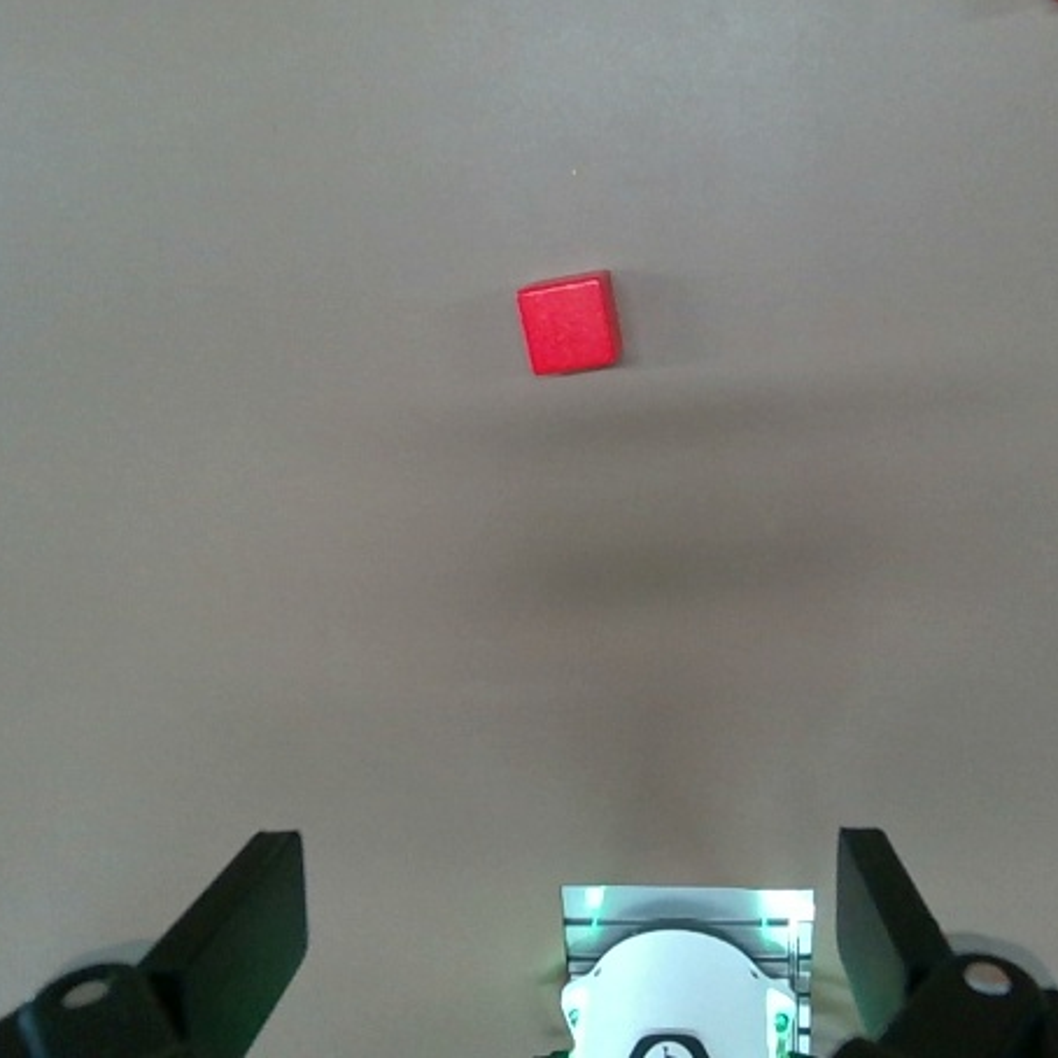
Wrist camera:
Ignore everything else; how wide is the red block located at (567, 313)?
approx. 5.3 centimetres
